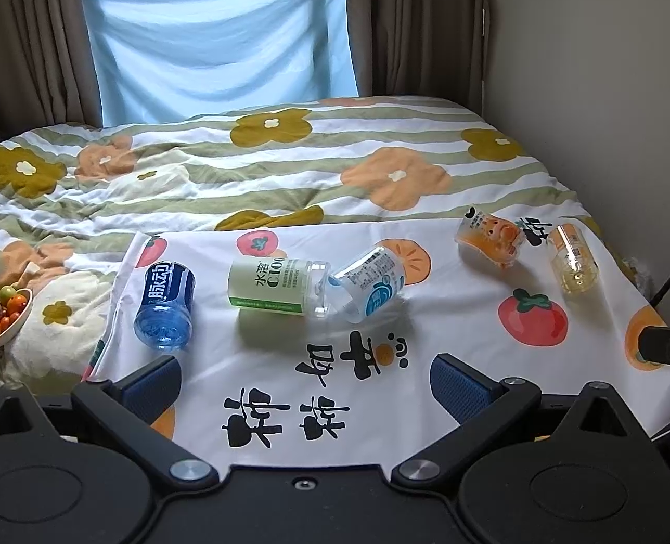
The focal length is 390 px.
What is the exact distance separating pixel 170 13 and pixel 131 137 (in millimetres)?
586

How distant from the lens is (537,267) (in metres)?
0.487

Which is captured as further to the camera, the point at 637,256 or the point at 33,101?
the point at 33,101

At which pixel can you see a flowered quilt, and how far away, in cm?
(261, 159), 105.7 cm

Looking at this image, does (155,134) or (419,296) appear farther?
(155,134)

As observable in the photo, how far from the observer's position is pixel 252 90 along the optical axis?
4.962 feet

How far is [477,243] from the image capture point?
480mm

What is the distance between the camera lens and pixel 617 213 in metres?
0.874

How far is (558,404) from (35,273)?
103.8 cm

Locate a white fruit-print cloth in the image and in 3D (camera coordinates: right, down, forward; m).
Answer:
(443, 325), at (0.124, 0.061, 0.426)

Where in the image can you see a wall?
(626, 91)

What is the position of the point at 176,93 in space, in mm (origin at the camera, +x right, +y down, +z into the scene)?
(-671, -775, 1446)

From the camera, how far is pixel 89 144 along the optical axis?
3.854ft

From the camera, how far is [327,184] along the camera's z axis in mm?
964

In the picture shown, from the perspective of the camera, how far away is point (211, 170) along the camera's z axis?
3.342ft

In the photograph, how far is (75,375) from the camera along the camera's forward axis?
1.930 feet

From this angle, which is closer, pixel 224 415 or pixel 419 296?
pixel 224 415

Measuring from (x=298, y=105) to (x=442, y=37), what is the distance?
680 mm

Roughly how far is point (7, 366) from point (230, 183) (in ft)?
2.374

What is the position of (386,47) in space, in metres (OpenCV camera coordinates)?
(0.224, -0.913, 1.381)
